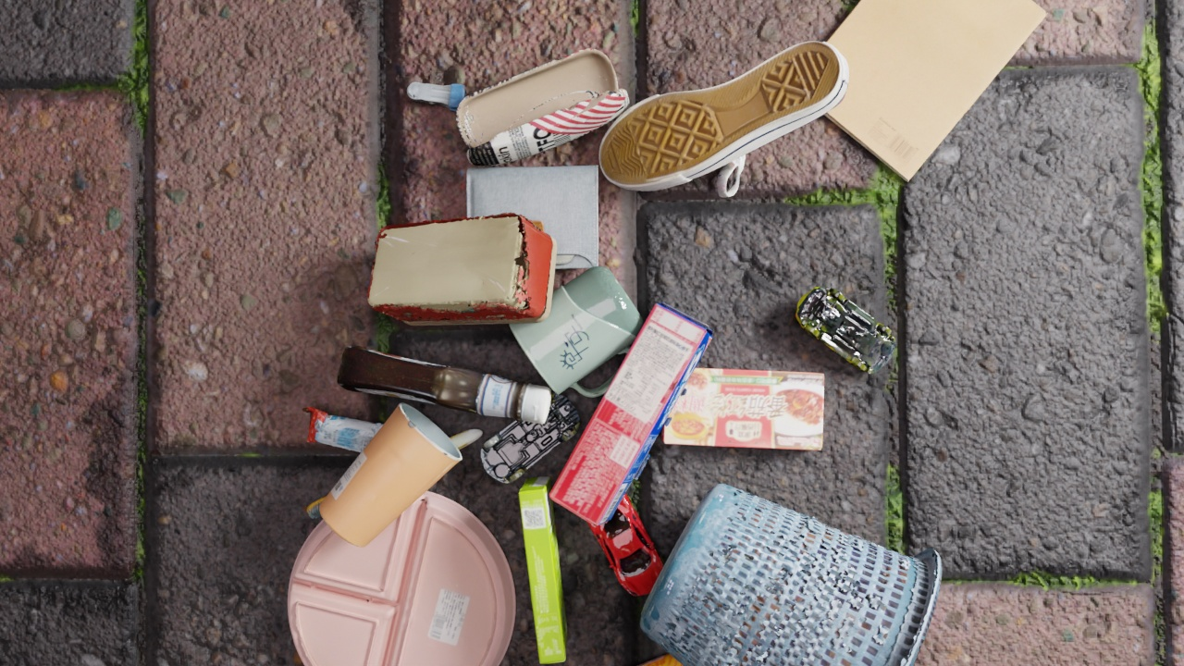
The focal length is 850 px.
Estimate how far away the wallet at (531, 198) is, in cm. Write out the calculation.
Endpoints: (466, 215), (599, 215)
True size ≈ 12.9 cm
Apparent size = 599 − 466 = 133 px
Depth = focal length × true size ÷ apparent size = 850 × 12.9 ÷ 133 = 82.4 cm
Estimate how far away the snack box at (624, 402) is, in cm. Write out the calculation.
Endpoints: (686, 315), (575, 515)
True size ≈ 21.2 cm
Apparent size = √((686 − 575)² + (515 − 315)²) = 229 px
Depth = focal length × true size ÷ apparent size = 850 × 21.2 ÷ 229 = 78.7 cm
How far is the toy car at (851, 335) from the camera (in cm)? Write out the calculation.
Endpoints: (801, 297), (890, 363)
True size ≈ 10.6 cm
Apparent size = √((890 − 801)² + (363 − 297)²) = 111 px
Depth = focal length × true size ÷ apparent size = 850 × 10.6 ÷ 111 = 81.2 cm
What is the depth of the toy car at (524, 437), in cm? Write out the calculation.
Endpoints: (485, 471), (574, 406)
True size ≈ 10.8 cm
Apparent size = √((574 − 485)² + (471 − 406)²) = 110 px
Depth = focal length × true size ÷ apparent size = 850 × 10.8 ÷ 110 = 83.5 cm
